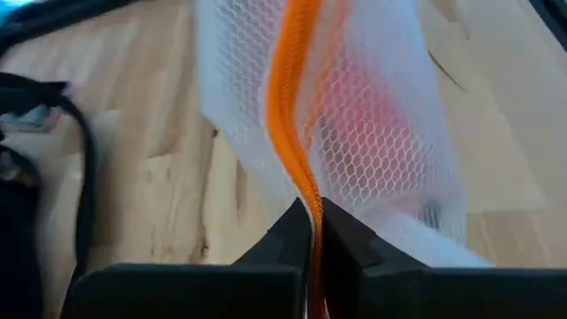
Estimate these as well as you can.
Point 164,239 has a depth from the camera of 23.3 cm.
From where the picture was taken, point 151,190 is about 26.2 cm away.
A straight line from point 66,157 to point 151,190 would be 14.3 cm long.
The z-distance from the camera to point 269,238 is 7.1 cm.
